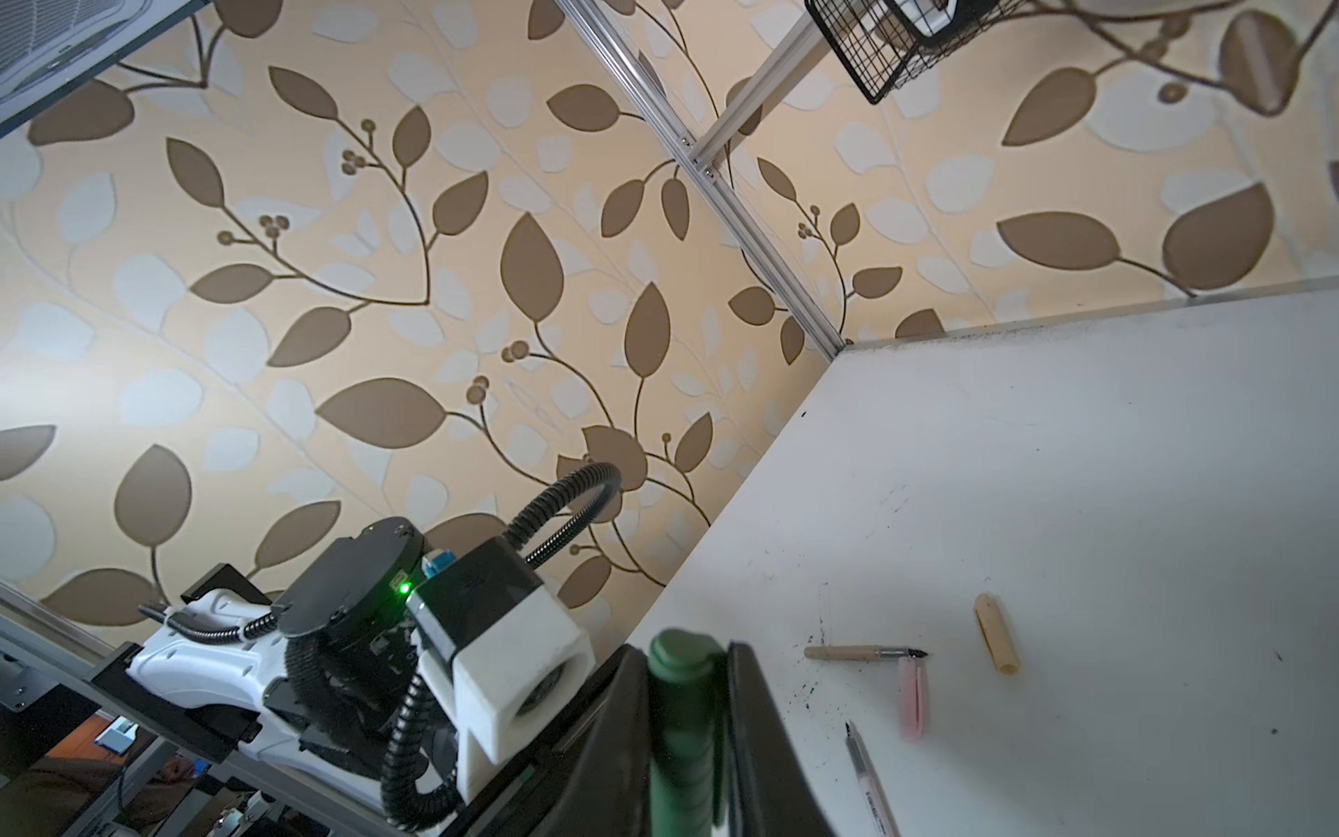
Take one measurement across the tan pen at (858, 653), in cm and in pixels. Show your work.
True span: about 11.6 cm
Edges: (804, 653), (926, 653)
Span in the image = 926 - 804 = 122 px
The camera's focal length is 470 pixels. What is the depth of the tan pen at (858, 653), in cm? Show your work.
Depth = focal length * true span / span in the image = 470 * 11.6 / 122 = 44.7 cm
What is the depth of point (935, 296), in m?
0.686
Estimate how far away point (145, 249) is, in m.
0.568
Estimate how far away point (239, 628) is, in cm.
32.7
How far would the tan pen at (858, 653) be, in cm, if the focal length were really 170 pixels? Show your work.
Depth = focal length * true span / span in the image = 170 * 11.6 / 122 = 16.2 cm
